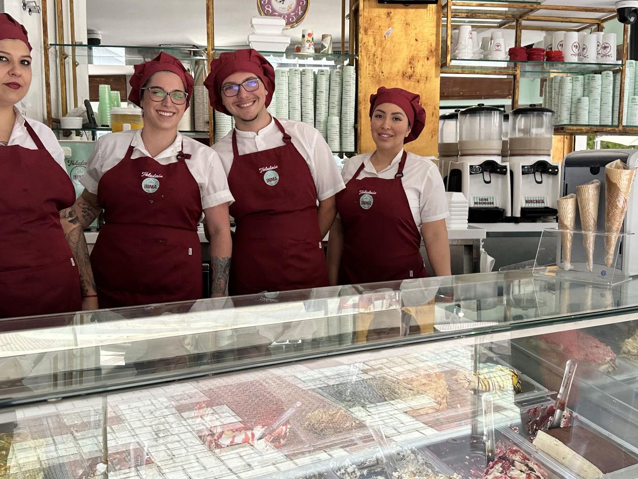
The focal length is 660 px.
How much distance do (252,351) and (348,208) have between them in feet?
6.20

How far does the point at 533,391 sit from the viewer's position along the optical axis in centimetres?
159

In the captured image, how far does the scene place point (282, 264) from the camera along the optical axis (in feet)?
8.82

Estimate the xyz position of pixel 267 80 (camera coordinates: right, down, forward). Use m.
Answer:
(-0.20, -0.64, 2.64)

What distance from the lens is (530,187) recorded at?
4.23 m

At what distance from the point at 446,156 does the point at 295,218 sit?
2.34 m

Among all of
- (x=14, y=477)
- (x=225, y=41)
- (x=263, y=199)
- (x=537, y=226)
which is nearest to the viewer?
(x=14, y=477)

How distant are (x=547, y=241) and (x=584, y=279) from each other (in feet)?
0.52

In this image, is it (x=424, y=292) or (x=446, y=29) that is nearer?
(x=424, y=292)

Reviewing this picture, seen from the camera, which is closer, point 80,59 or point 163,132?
point 163,132

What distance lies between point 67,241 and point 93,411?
1370 mm

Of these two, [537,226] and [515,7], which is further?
[515,7]

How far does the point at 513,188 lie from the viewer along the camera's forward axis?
418cm

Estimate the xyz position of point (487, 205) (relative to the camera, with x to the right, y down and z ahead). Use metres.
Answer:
(1.09, -0.22, 4.18)

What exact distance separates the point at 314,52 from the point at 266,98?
1947 mm

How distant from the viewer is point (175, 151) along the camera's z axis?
2442mm

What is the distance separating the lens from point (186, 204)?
244cm

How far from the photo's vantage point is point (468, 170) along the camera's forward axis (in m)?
4.09

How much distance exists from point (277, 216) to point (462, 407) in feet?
4.51

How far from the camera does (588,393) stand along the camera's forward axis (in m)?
1.57

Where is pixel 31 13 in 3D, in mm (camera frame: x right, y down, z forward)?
(-1751, -1382, 4074)

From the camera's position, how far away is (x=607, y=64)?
16.1 feet

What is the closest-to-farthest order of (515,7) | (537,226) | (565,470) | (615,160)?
(565,470) < (615,160) < (537,226) < (515,7)
